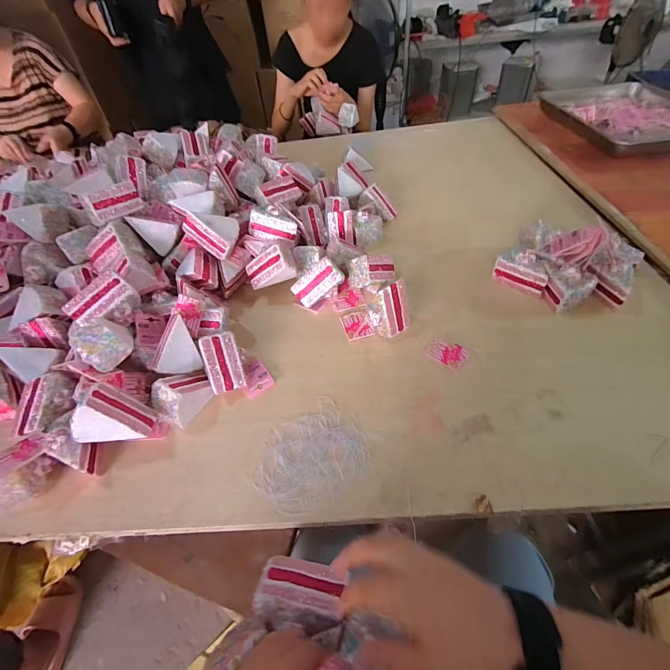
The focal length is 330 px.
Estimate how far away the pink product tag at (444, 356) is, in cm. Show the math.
Opposite edges: (429, 344), (465, 362)
True size ≈ 6.2 cm
Apparent size = sqrt((465 - 429)^2 + (362 - 344)^2) = 40 px
Depth = focal length * true size / apparent size = 330 * 6.2 / 40 = 51.1 cm
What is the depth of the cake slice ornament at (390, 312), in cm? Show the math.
Opposite edges: (384, 284), (392, 338)
True size ≈ 8.4 cm
Apparent size = sqrt((392 - 384)^2 + (338 - 284)^2) = 55 px
Depth = focal length * true size / apparent size = 330 * 8.4 / 55 = 50.4 cm
